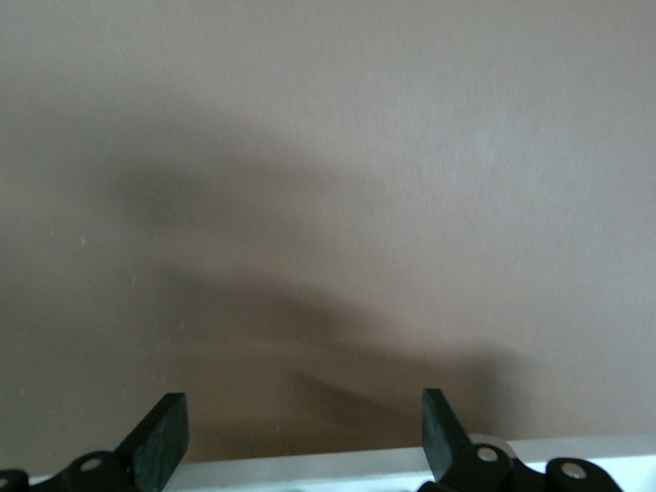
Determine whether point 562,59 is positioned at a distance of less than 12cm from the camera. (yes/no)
No.
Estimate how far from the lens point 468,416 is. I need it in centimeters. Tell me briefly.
Approximately 22.1cm.
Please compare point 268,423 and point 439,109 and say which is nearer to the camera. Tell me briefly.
Point 439,109, it seems.
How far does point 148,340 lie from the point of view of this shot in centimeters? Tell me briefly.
About 20.7cm.
